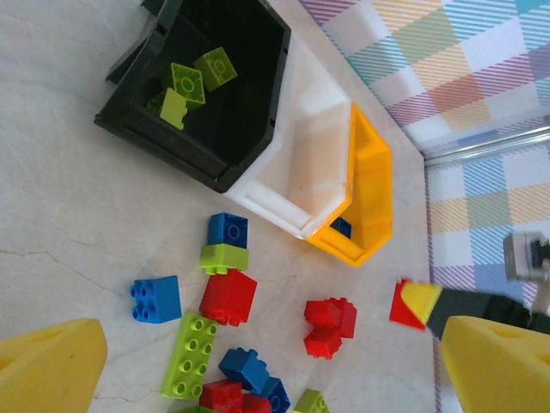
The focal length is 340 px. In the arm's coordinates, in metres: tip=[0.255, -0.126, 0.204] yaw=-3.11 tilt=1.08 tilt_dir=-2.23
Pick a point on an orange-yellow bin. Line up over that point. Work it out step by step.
Orange-yellow bin: at (370, 198)
Spot straight below the gripper: (41, 321)
Gap right in the picture ≈ 0.367 m
Gap up in the picture ≈ 0.157 m
Picture right, in the arm's axes = (cos(yaw), sin(yaw)) = (cos(-3.11), sin(-3.11)) = (-1.000, -0.032)
Picture up, in the arm's axes = (-sin(yaw), cos(yaw)) = (0.032, -1.000)
Move = gap right × picture right + gap up × picture up = 0.367 × (-1.000, -0.032) + 0.157 × (0.032, -1.000) = (-0.362, -0.169) m
Target = tip + move = (0.255, -0.126) + (-0.362, -0.169) = (-0.107, -0.295) m
Distance to move = √((-0.362)² + (-0.169)²) = 0.400 m
Lined up already (within 0.02 m)? 0.400 ≥ 0.02, so no
